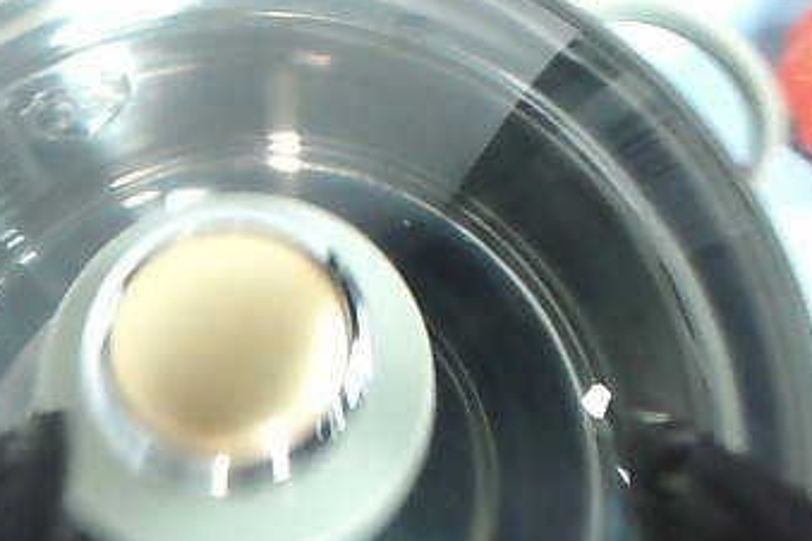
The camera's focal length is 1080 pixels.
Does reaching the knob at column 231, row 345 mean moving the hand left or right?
Left
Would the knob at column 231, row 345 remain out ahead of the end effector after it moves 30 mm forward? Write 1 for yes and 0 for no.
1
